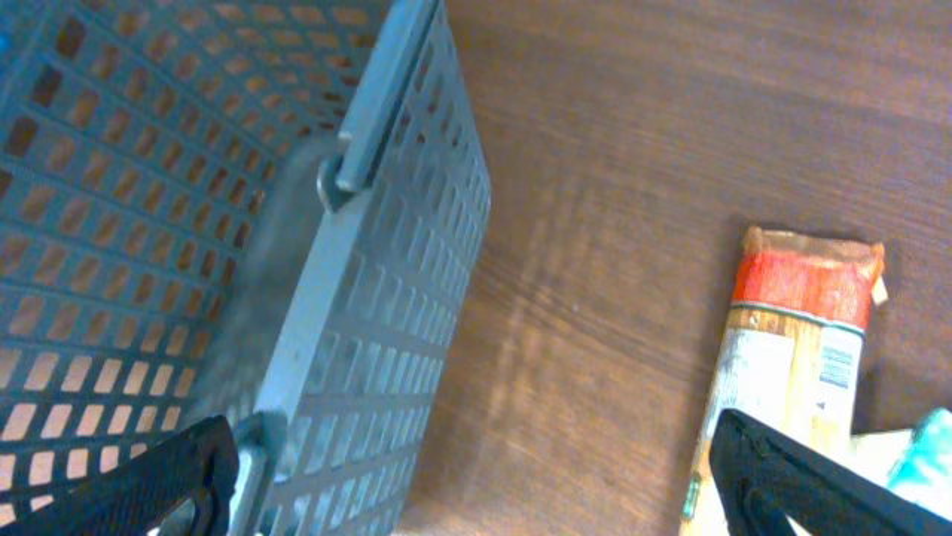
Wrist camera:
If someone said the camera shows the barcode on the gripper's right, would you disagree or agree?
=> agree
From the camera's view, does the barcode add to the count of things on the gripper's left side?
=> no
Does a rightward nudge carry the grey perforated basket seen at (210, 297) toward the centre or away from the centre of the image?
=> toward the centre
